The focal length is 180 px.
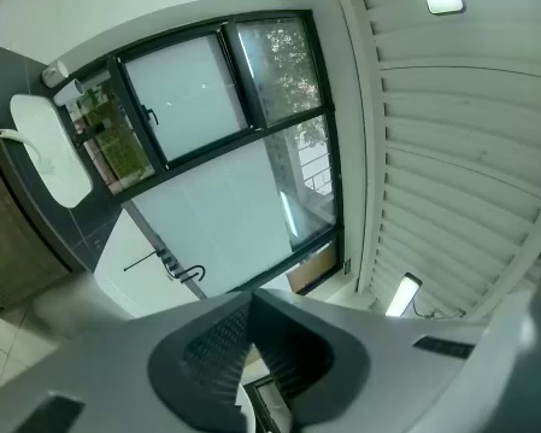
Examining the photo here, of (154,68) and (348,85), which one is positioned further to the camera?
(348,85)

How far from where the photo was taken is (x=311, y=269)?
3252 mm

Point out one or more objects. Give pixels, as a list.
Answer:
- brush (12, 135)
- sink (63, 161)

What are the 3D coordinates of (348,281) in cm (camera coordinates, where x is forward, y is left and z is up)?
(348.2, -157.7, -132.3)

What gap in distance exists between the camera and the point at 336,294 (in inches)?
134.43

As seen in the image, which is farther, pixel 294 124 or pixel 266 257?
pixel 266 257

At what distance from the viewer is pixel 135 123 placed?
1.130 metres

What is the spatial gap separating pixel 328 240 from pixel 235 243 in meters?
1.611

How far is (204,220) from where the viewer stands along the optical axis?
6.232 feet

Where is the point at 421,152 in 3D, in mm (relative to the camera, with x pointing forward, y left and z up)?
(1544, -1588, 627)

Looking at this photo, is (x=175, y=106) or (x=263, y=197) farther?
(x=263, y=197)

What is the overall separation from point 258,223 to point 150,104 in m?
1.740

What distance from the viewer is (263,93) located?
156.7 centimetres

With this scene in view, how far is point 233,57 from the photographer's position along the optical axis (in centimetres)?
125.9

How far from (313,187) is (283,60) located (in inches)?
63.46

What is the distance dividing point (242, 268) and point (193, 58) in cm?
249.8

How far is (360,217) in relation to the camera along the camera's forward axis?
2.668 metres

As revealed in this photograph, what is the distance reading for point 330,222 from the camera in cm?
301.0
